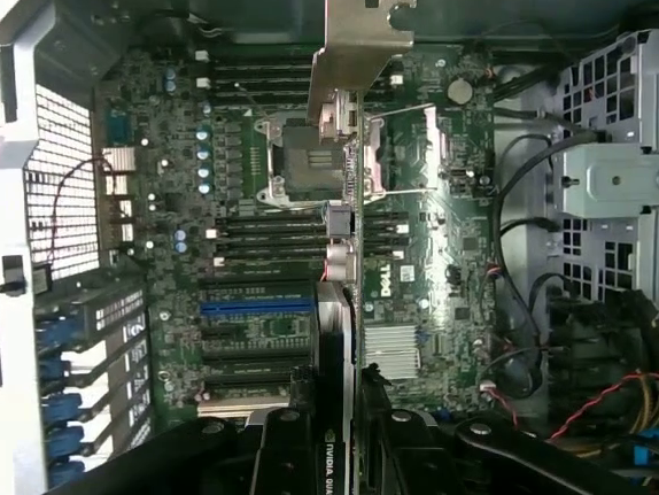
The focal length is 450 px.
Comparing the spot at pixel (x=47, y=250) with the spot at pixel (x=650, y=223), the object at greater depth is the spot at pixel (x=650, y=223).
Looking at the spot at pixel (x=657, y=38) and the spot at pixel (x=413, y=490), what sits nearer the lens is the spot at pixel (x=413, y=490).
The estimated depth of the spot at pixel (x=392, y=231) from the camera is 36.7 cm.
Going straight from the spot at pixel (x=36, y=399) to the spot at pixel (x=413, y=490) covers 20.6 cm.
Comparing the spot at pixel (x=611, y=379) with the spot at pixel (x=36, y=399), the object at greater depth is the spot at pixel (x=611, y=379).
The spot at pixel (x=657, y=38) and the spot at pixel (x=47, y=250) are 39.6 cm apart.
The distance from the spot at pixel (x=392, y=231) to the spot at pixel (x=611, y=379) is 18.4 cm.
